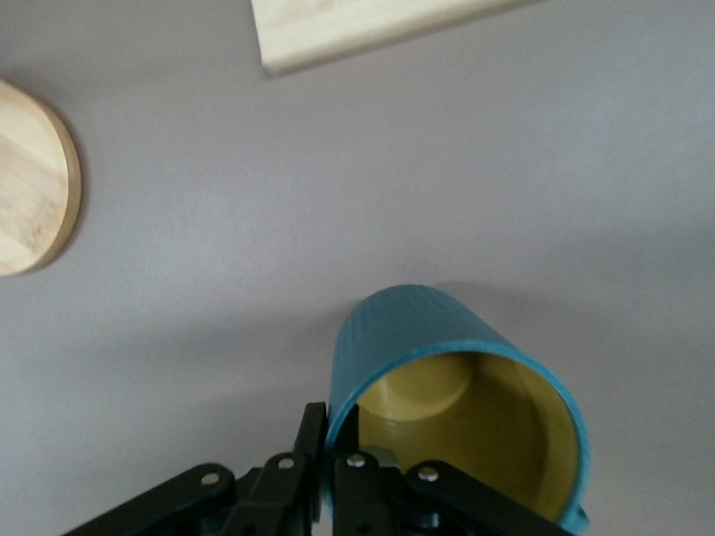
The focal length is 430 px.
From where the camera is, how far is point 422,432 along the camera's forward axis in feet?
0.71

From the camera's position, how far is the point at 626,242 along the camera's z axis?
0.771ft

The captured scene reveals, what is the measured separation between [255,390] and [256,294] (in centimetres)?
6.6

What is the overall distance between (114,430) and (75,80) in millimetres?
257

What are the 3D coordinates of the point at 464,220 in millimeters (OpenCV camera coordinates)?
(61, -29, 255)

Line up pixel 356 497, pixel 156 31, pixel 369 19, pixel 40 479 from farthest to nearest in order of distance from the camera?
pixel 40 479, pixel 156 31, pixel 369 19, pixel 356 497

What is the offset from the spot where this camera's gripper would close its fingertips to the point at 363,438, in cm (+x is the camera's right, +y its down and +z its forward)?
(1.2, 2.2, 4.6)

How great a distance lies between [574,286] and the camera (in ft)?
0.80

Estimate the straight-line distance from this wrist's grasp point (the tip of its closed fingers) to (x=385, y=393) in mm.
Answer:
71

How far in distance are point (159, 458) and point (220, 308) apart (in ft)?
0.41

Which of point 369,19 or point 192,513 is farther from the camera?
point 369,19

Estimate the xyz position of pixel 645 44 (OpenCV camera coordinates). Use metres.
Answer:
(0.153, -0.121, 0.230)

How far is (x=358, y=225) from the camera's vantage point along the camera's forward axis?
0.27m

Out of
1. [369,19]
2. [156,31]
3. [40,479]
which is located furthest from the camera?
[40,479]

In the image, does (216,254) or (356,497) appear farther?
(216,254)

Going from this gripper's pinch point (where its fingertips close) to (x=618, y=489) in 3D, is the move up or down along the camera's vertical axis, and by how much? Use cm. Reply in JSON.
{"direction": "down", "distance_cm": 6.5}

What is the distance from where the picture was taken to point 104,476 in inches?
12.93

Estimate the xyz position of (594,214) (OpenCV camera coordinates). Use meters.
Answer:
(0.130, -0.030, 0.238)

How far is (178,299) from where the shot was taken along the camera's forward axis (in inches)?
11.87

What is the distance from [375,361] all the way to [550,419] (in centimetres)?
7.2

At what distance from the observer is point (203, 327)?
29.9 cm

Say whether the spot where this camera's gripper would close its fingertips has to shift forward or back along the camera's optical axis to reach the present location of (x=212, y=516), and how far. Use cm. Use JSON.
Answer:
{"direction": "back", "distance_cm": 5.9}

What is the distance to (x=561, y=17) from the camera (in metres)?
0.23

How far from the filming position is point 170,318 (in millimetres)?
304

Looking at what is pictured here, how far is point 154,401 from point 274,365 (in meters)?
0.10

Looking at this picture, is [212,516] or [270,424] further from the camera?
[270,424]

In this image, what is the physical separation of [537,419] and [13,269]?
0.35m
